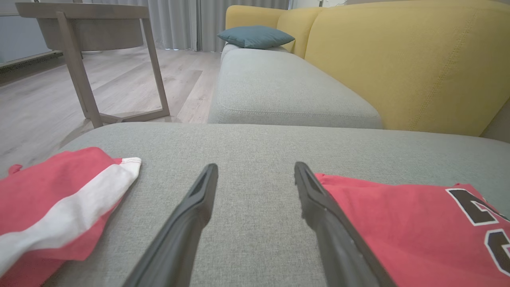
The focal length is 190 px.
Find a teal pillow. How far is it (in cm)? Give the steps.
Position in the image: (255, 37)
Endpoints: (218, 37), (293, 37)
Apparent size = 293 − 218 = 75 px
Real size ≈ 62.4 cm
Distance = focal length × real size / apparent size = 190 × 62.4 / 75 = 158.1 cm
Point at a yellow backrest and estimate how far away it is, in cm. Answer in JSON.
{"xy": [416, 53], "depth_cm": 55.2}
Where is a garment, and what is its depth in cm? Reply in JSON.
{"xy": [434, 232], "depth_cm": 17.0}
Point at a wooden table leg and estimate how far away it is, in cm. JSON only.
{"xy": [71, 53], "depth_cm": 64.4}
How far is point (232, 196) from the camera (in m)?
0.23
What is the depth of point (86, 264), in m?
0.16
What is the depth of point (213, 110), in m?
0.60
